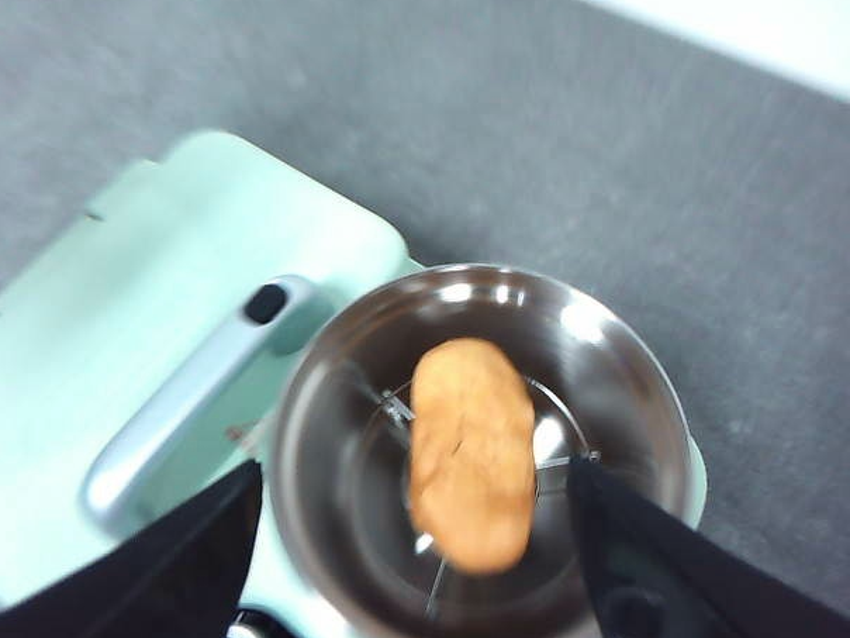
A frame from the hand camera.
(1) L/R offset to the steamer seen at (483, 457) from the tips?
Solution: Right by 26 mm.
(2) What is the depth gap between the gripper fingertips and the steamer seen at (483, 457), along the approach direction only?
Solution: About 94 mm.
